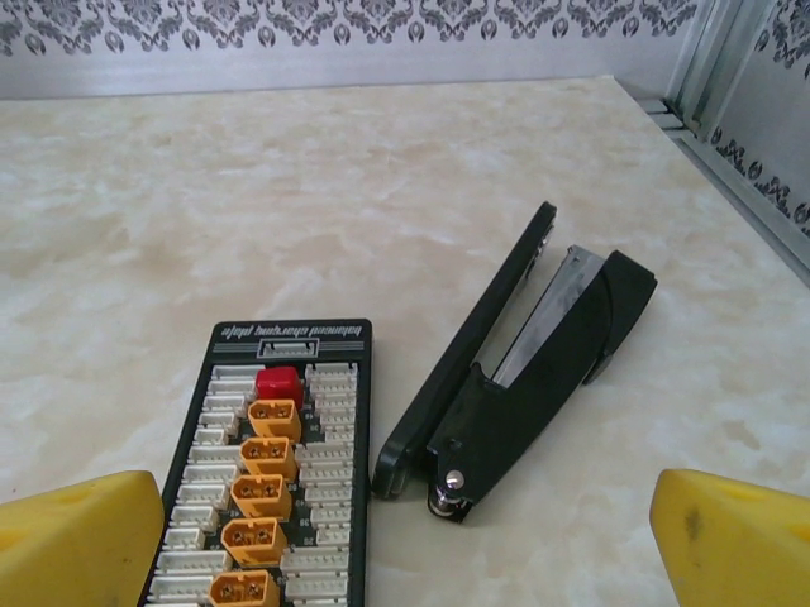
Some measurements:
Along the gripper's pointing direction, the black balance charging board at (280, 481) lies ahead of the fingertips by 4.7 cm.
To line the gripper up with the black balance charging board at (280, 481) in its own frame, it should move 3.9 cm to the left and 4.2 cm down.
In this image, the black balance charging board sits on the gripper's left.
